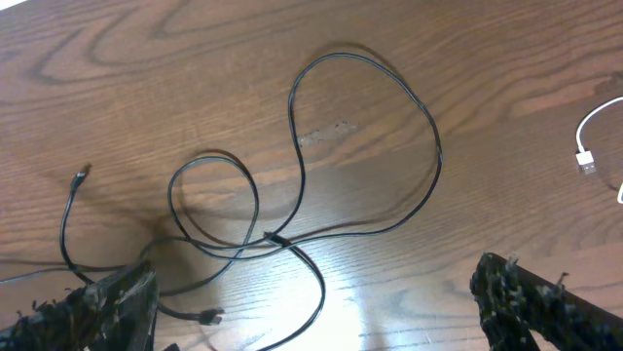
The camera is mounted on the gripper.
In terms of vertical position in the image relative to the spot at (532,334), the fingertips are further up.
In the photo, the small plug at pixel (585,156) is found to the right of the gripper.
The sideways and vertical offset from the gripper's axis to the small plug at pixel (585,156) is 335mm to the right and 67mm down.
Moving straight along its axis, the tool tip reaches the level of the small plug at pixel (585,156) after 286mm.
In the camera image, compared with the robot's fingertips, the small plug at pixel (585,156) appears higher.
